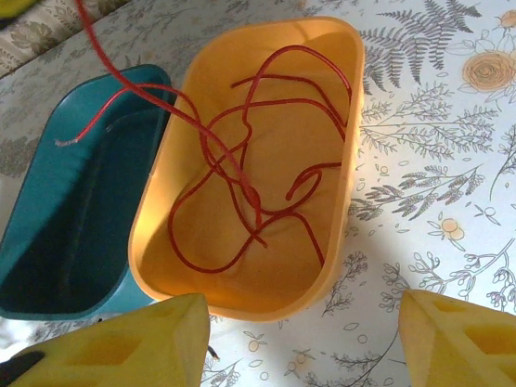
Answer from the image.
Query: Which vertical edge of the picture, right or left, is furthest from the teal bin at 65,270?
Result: right
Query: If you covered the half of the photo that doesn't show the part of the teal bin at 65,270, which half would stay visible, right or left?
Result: left
